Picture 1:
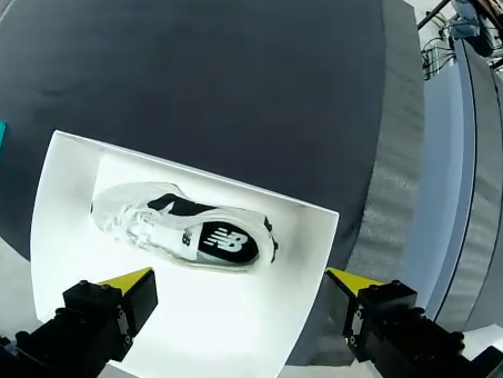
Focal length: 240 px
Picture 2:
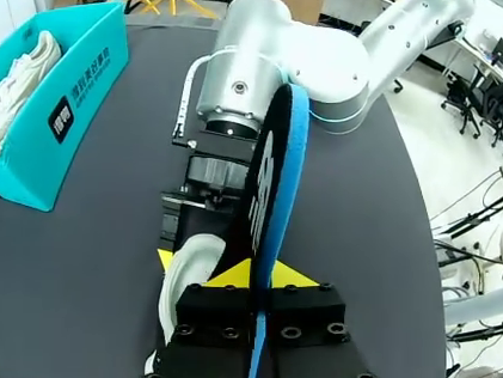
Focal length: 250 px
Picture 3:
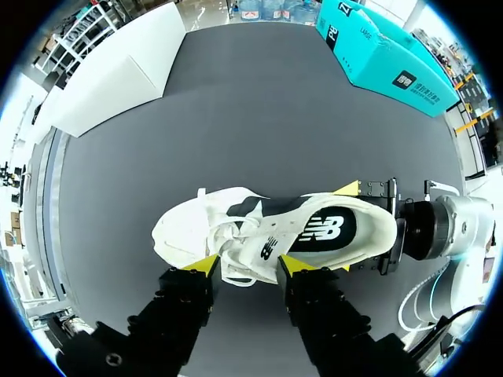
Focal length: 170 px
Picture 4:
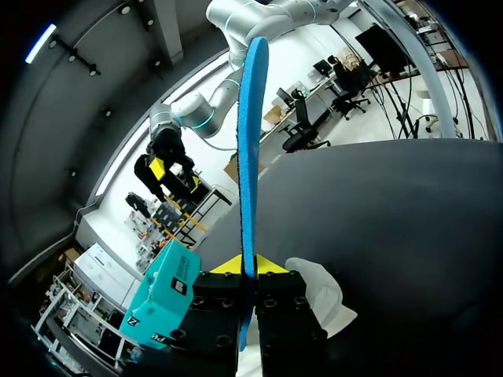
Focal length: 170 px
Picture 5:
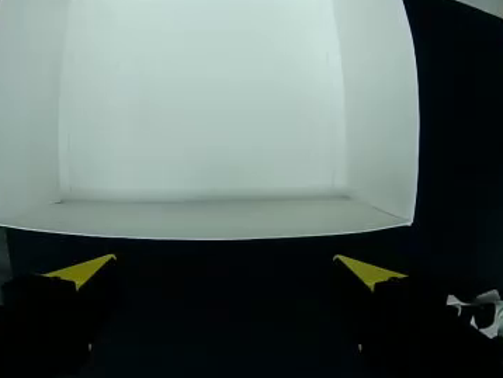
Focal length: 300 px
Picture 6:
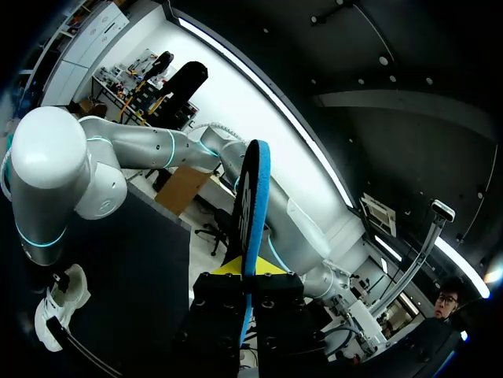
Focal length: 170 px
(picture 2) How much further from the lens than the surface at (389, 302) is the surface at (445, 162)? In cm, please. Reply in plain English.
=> The surface at (445, 162) is 140.6 cm farther back.
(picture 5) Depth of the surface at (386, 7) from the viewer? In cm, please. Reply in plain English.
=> The depth is 21.9 cm.
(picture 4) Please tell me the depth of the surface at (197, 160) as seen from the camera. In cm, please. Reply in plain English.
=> I'd estimate 299.3 cm.
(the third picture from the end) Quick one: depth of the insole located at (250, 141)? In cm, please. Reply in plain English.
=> I'd estimate 7.4 cm.
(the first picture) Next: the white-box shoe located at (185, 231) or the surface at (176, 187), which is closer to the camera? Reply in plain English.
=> The white-box shoe located at (185, 231) is nearer the lens.
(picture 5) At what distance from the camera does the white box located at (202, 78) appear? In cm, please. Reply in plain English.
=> It's about 32.8 cm away.
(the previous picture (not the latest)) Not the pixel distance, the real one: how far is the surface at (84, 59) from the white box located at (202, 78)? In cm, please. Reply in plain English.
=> 16.0 cm
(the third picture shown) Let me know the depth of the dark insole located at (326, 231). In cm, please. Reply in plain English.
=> It's 18.7 cm away.
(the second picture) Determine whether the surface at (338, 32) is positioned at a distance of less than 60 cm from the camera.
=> yes
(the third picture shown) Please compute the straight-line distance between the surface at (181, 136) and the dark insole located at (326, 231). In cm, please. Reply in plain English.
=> My estimate is 26.5 cm.
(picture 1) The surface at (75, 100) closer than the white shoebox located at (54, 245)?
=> no
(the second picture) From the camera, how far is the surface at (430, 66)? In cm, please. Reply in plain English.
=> It's 280.0 cm away.
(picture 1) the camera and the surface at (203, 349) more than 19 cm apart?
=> yes
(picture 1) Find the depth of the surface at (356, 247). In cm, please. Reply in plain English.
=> Around 39.0 cm.
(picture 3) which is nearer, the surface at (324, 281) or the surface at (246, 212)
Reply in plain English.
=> The surface at (324, 281), I think.
